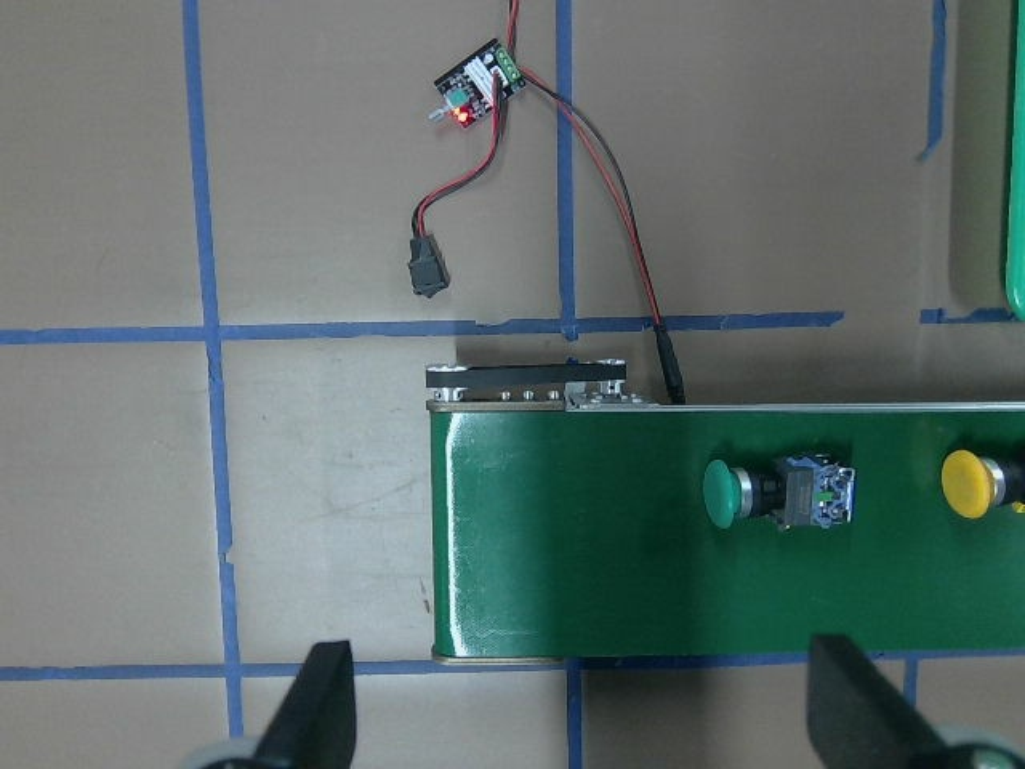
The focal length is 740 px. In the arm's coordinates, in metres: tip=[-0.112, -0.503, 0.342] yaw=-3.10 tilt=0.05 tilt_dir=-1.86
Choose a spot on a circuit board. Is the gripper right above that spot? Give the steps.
Circuit board: pixel (465, 87)
Where the gripper would land: (534, 456)
Gap right in the image ≈ -0.037 m
Gap up in the image ≈ 0.232 m
Image right, in the arm's axes = (cos(yaw), sin(yaw)) = (cos(-3.10), sin(-3.10)) = (-0.999, -0.042)
Image up, in the arm's axes = (-sin(yaw), cos(yaw)) = (0.042, -0.999)
Move = gap right × image right + gap up × image up = -0.037 × (-0.999, -0.042) + 0.232 × (0.042, -0.999) = (0.047, -0.230) m
New position = tip + move = (-0.112, -0.503) + (0.047, -0.230) = (-0.065, -0.733) m
Distance to move = √(0.047² + (-0.230)²) = 0.235 m
Lined up (within 0.02 m)? 0.235 ≥ 0.02, so no
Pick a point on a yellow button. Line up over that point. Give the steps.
Yellow button: pixel (969, 492)
Where the gripper would land: (534, 456)
Gap right in the image ≈ 0.248 m
Gap up in the image ≈ -0.024 m
Image right, in the arm's axes = (cos(yaw), sin(yaw)) = (cos(-3.10), sin(-3.10)) = (-0.999, -0.042)
Image up, in the arm's axes = (-sin(yaw), cos(yaw)) = (0.042, -0.999)
Move = gap right × image right + gap up × image up = 0.248 × (-0.999, -0.042) + (-0.024) × (0.042, -0.999) = (-0.249, 0.014) m
New position = tip + move = (-0.112, -0.503) + (-0.249, 0.014) = (-0.361, -0.489) m
Distance to move = √((-0.249)² + 0.014²) = 0.249 m
Lined up to begin with (within 0.02 m)? 0.249 ≥ 0.02, so no
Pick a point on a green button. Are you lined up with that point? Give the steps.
Green button: pixel (721, 487)
Where the gripper would land: (534, 456)
Gap right in the image ≈ 0.107 m
Gap up in the image ≈ -0.019 m
Image right, in the arm's axes = (cos(yaw), sin(yaw)) = (cos(-3.10), sin(-3.10)) = (-0.999, -0.042)
Image up, in the arm's axes = (-sin(yaw), cos(yaw)) = (0.042, -0.999)
Move = gap right × image right + gap up × image up = 0.107 × (-0.999, -0.042) + (-0.019) × (0.042, -0.999) = (-0.108, 0.014) m
New position = tip + move = (-0.112, -0.503) + (-0.108, 0.014) = (-0.220, -0.489) m
Distance to move = √((-0.108)² + 0.014²) = 0.109 m
Lined up (within 0.02 m)? 0.109 ≥ 0.02, so no
